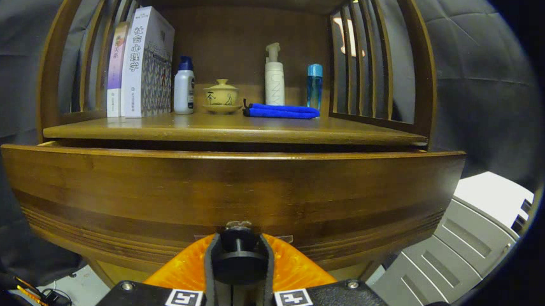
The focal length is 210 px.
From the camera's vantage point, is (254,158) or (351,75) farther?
(351,75)

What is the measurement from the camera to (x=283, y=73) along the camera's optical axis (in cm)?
42.8

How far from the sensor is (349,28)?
15.40 inches

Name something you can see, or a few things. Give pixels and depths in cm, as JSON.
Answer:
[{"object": "pump bottle", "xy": [275, 77], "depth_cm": 42.0}, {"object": "lidded ceramic pot", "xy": [221, 96], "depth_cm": 38.0}, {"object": "blue bottle", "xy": [313, 86], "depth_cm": 43.0}, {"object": "white bottle", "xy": [183, 86], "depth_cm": 35.0}]

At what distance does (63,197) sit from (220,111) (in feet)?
1.071

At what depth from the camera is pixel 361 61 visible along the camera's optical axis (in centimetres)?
37.4

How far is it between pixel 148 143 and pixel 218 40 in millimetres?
412

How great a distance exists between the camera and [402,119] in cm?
28.9

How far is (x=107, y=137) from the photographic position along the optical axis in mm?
168

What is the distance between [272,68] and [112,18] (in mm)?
367

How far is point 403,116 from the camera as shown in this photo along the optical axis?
0.944ft

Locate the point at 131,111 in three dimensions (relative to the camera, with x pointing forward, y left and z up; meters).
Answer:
(0.281, 0.230, 0.081)

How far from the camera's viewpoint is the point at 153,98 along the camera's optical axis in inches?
13.01

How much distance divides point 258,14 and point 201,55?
205 mm

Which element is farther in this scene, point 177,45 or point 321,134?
point 177,45

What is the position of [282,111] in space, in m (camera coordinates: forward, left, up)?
(0.372, -0.019, 0.087)

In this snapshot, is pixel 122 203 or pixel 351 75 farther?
pixel 351 75

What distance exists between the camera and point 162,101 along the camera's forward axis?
0.375 metres
